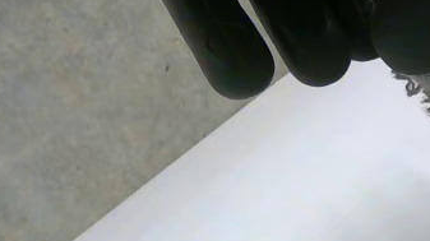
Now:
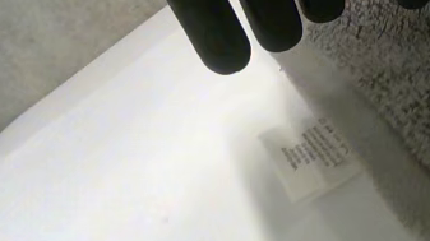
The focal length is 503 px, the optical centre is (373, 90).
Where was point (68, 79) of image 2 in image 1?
out of view
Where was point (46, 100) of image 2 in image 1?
out of view
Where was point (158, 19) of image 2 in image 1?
[143, 196]
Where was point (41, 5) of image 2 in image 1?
[35, 188]
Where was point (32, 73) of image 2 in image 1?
out of view
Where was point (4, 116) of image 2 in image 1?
out of view
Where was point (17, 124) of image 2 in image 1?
out of view
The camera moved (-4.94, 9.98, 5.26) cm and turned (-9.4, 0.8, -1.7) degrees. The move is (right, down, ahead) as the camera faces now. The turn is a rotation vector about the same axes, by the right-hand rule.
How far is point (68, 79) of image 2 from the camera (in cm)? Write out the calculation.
Match in image 1: out of view, so can't triangulate
Estimated depth ≈ 57.3 cm
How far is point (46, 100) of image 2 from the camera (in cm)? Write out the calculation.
Match in image 1: out of view, so can't triangulate
Estimated depth ≈ 55.3 cm
